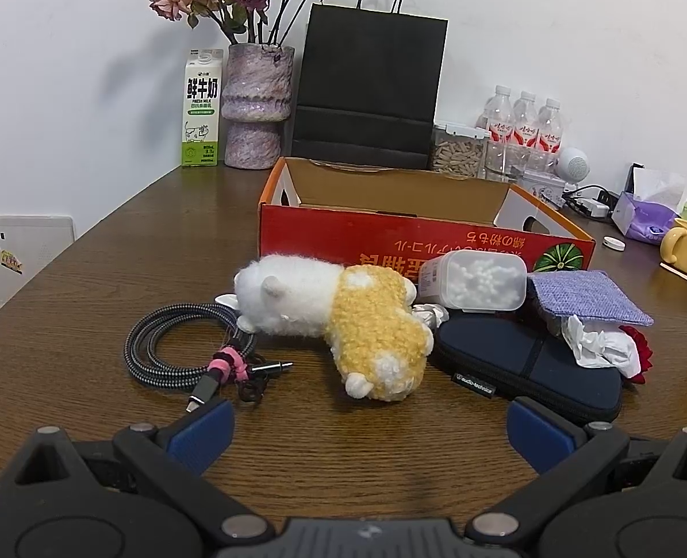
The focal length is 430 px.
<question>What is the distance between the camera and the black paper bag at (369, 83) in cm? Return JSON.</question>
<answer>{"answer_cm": 72.2}</answer>
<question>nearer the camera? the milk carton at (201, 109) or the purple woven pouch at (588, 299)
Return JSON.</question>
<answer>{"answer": "purple woven pouch"}</answer>
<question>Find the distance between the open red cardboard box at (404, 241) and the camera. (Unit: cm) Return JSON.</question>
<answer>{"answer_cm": 37.0}</answer>
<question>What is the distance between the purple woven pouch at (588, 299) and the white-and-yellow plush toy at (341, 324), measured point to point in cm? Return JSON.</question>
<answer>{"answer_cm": 18.5}</answer>
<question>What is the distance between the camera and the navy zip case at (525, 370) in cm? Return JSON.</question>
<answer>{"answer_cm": 25.8}</answer>
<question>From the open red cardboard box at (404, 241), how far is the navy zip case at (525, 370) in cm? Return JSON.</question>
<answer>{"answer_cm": 15.9}</answer>
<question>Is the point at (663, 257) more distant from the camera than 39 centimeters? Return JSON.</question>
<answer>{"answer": true}</answer>
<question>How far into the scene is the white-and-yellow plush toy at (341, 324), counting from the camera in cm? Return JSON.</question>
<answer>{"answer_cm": 25.2}</answer>
